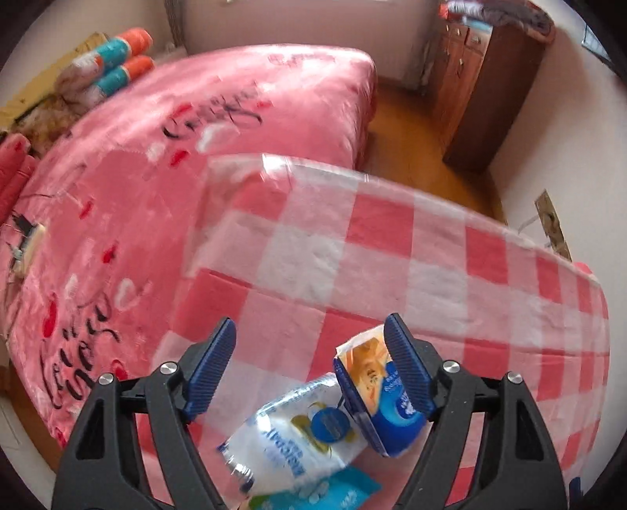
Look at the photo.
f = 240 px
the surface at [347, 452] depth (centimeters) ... 10.0
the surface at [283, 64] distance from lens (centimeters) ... 70.4
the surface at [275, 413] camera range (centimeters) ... 11.0
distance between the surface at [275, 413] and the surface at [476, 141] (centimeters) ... 147.2
